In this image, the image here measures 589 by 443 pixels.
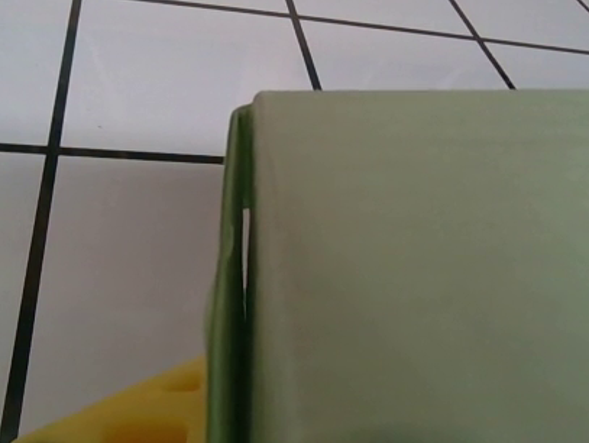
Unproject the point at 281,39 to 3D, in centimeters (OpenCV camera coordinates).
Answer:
(-0.6, -8.1, 25.2)

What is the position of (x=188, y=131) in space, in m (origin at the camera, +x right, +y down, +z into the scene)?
(-0.037, -0.032, 0.199)

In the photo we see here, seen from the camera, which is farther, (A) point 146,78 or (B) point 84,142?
(A) point 146,78

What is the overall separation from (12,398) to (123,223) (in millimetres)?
57

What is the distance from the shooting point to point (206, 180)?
18.6 centimetres

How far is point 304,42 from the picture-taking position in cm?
25.5

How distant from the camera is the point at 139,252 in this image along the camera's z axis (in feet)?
0.53

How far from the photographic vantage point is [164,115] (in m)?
0.20

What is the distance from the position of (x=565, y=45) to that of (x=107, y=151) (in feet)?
0.85

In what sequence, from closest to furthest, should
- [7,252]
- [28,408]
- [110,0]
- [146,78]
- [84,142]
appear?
[28,408] → [7,252] → [84,142] → [146,78] → [110,0]

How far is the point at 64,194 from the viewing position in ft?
0.55

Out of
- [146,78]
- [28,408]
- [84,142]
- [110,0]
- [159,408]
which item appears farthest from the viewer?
[110,0]

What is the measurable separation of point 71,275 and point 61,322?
0.01m

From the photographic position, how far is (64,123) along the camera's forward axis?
186 mm

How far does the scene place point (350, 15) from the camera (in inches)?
11.10

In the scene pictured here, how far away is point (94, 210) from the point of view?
16.7cm

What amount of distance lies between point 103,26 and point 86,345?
14.3 centimetres

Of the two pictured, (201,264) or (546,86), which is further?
(546,86)

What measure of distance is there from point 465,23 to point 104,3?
0.19 meters

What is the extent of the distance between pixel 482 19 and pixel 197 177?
0.21 meters

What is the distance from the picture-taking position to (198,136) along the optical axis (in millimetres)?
198

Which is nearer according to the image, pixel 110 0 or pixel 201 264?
pixel 201 264

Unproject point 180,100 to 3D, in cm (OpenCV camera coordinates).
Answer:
(-4.3, -4.5, 20.8)
